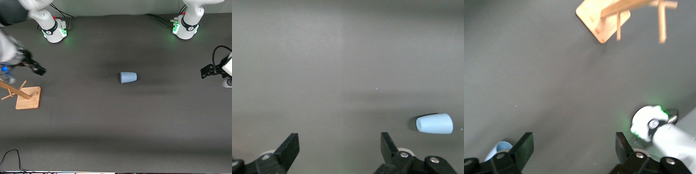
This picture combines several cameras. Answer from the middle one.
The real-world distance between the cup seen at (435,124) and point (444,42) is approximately 0.305 m.
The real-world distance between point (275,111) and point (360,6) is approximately 0.505 m.
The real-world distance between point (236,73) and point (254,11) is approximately 0.230 m.
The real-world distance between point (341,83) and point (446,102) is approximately 0.433 m.
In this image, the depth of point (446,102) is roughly 0.565 m.
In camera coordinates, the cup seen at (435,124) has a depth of 0.519 m.
